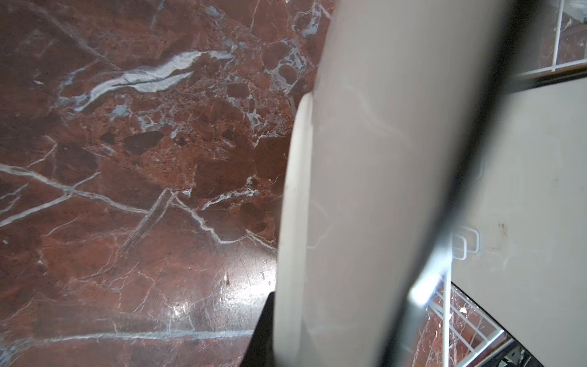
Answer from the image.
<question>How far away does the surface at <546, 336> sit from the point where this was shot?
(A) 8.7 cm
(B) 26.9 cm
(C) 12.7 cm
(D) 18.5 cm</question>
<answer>(D) 18.5 cm</answer>
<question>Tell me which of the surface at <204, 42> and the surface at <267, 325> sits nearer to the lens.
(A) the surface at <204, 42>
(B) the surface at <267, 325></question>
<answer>(B) the surface at <267, 325></answer>
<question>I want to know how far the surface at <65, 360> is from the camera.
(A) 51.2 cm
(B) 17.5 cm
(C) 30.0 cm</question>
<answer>(B) 17.5 cm</answer>
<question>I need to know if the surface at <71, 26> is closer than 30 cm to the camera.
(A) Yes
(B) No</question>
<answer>(A) Yes</answer>
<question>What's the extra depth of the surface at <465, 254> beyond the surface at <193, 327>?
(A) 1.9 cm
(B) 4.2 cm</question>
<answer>(B) 4.2 cm</answer>
